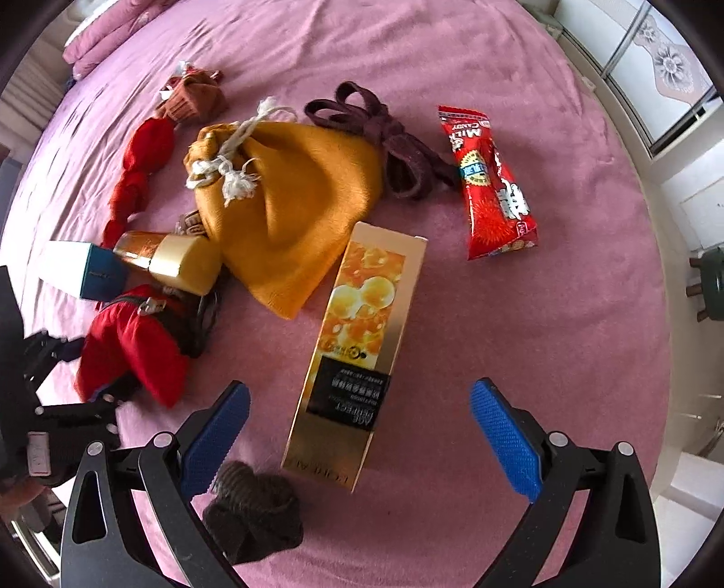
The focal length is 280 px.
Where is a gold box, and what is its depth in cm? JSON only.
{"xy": [365, 317], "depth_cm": 11.8}
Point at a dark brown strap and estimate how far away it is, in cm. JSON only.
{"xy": [413, 168], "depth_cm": 13.9}
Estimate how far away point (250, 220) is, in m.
0.148
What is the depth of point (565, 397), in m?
0.135
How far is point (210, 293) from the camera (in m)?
0.156
